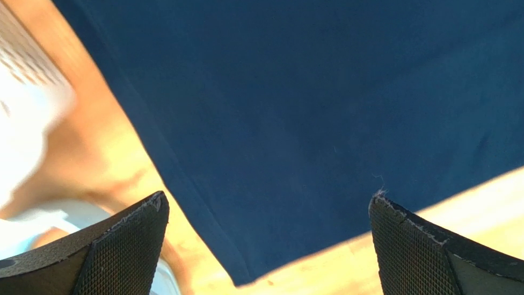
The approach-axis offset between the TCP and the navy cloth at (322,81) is 14 centimetres.
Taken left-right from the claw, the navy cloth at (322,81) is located 4 centimetres right.
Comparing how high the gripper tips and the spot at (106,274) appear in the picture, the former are higher.
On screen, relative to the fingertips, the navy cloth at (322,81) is higher.
